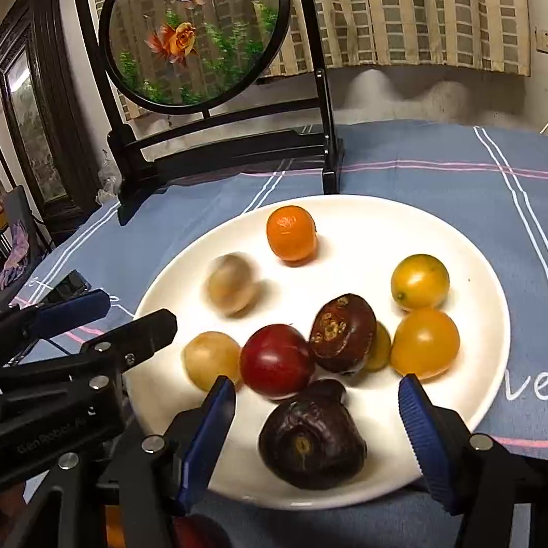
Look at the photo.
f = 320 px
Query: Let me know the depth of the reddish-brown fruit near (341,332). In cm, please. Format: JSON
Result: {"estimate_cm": 15.7}
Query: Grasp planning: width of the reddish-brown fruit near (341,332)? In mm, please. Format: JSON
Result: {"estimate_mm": 34}
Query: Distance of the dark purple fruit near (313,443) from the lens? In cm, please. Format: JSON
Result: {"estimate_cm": 12.2}
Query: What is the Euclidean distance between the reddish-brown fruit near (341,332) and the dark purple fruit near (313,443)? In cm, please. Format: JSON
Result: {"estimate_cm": 5.7}
